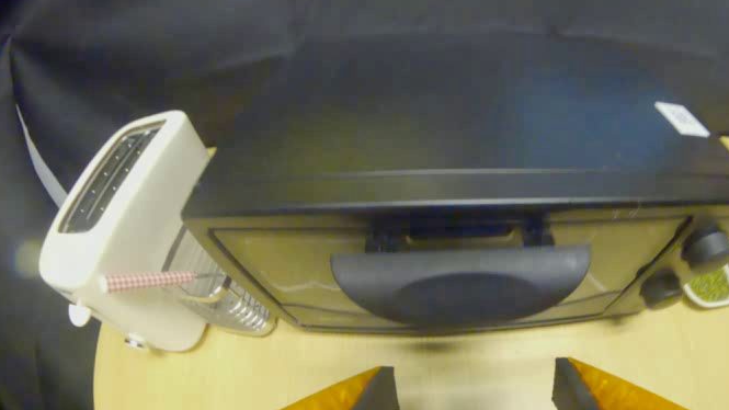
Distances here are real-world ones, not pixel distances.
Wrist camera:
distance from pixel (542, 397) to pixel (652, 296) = 12.6 centimetres
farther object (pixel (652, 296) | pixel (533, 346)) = Pixel (533, 346)
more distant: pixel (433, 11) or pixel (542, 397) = Pixel (433, 11)
